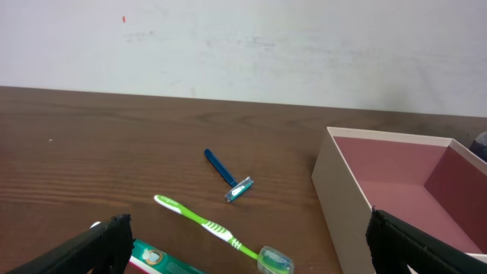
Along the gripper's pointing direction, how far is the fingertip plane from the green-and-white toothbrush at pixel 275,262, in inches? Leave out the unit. 3.6
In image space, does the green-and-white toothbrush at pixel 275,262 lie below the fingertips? yep
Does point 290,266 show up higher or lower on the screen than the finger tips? lower
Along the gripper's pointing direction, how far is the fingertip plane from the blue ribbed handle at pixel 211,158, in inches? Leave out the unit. 10.5
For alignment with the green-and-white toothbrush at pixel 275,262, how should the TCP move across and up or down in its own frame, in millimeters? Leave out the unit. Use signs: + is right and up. [+29, -143]
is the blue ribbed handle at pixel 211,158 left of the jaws yep
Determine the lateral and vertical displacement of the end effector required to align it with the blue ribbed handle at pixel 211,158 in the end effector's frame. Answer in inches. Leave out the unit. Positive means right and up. [-2.1, -5.1]
